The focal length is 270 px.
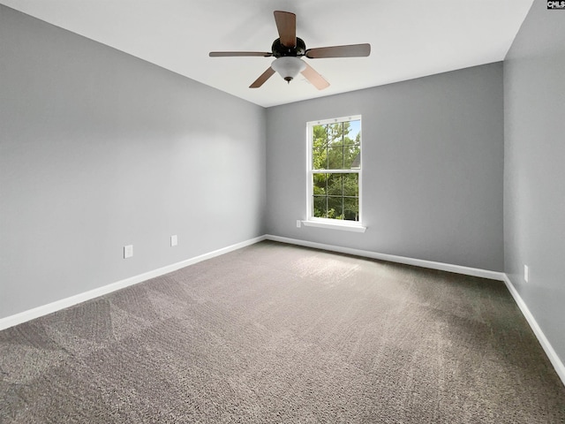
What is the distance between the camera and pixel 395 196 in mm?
3709

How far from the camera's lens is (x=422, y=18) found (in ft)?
7.19

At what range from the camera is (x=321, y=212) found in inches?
178

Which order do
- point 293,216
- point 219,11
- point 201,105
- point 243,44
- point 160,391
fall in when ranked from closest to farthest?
point 160,391, point 219,11, point 243,44, point 201,105, point 293,216

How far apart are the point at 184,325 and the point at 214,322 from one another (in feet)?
0.74

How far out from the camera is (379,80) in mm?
3521

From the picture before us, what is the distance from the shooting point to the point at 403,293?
2715mm

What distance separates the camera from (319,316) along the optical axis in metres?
2.27

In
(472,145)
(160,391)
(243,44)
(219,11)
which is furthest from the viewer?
(472,145)

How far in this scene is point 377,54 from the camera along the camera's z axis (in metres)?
2.78

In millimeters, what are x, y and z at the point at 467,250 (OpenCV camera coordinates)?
(2245, 466, 3240)

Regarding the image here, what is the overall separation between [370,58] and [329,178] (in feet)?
6.13

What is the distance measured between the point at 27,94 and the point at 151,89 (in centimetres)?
115

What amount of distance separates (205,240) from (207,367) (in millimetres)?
2369

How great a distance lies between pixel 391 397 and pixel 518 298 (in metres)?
1.91

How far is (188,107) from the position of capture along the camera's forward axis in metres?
3.50

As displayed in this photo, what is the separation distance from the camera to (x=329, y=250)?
433cm

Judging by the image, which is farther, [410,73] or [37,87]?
[410,73]

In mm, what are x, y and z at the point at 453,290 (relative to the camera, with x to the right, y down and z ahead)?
(1791, 819, 2799)

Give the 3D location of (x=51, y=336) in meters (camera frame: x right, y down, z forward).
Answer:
(-1.71, 0.93, 1.98)

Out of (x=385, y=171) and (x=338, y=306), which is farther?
(x=385, y=171)

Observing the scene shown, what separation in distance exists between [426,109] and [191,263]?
3.68 m

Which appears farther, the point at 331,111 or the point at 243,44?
the point at 331,111
